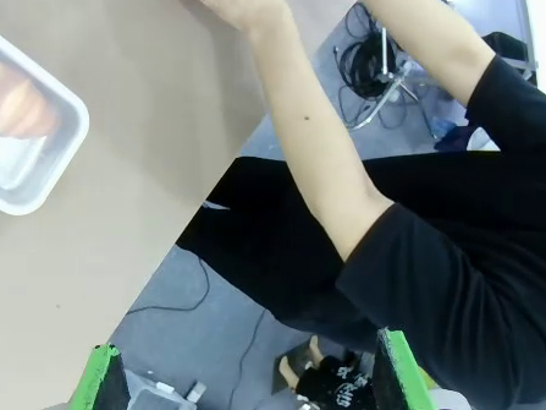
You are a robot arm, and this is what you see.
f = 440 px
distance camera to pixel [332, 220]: 481 millimetres
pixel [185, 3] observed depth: 513 millimetres
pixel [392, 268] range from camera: 450 millimetres
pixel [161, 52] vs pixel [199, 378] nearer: Pixel [161, 52]
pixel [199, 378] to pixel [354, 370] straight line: 1059 millimetres
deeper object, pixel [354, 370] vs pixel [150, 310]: Pixel [354, 370]
